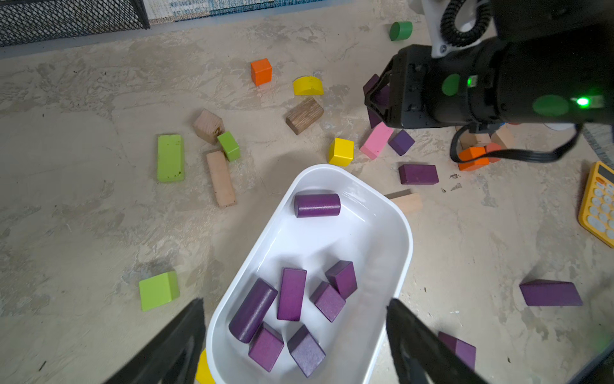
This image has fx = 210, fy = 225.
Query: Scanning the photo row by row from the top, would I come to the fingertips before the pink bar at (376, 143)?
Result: no
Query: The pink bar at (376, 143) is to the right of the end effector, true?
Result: yes
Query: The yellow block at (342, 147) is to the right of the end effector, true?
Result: yes
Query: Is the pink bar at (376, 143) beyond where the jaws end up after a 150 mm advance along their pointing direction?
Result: yes
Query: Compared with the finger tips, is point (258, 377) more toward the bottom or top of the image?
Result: bottom
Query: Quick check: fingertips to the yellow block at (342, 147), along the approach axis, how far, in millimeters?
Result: 243 mm
